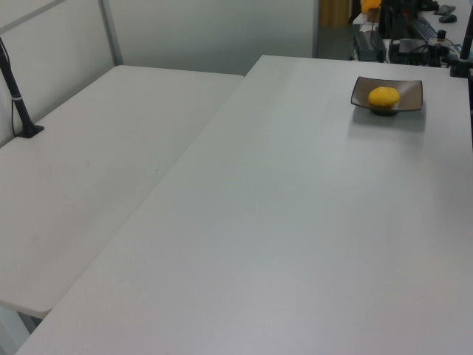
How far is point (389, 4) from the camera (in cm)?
114.0
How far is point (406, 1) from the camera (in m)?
1.128
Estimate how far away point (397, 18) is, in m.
1.123
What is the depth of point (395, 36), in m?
1.149
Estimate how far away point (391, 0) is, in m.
1.130
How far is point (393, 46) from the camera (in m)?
1.180
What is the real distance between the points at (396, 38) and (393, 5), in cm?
8.0
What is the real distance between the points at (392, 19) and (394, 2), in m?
0.047
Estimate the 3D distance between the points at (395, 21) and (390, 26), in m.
0.040
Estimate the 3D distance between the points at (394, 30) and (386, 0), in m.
0.080
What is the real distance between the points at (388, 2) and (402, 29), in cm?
7.7
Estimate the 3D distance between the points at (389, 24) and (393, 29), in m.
0.039
